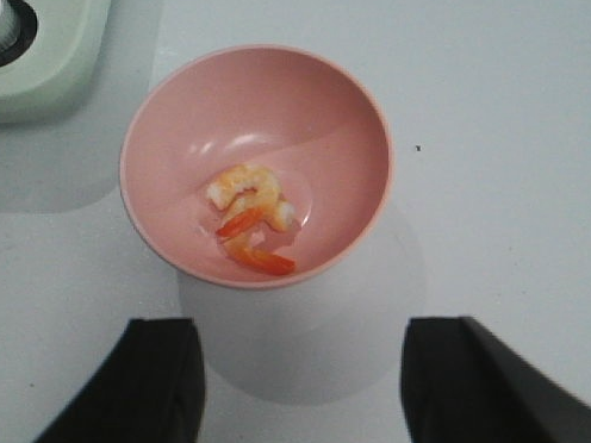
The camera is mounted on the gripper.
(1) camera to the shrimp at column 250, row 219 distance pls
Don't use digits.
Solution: Thirty-two centimetres
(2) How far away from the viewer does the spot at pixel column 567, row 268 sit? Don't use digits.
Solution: Thirty-two centimetres
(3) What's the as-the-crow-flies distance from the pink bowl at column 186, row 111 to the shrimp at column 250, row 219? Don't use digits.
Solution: Seven centimetres
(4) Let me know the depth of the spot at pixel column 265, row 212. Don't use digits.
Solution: Thirty-two centimetres
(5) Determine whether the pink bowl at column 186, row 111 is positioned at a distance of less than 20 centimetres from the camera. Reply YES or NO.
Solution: NO
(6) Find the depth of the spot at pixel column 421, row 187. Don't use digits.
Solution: Thirty-four centimetres
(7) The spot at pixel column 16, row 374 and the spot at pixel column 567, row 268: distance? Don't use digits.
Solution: Thirty centimetres
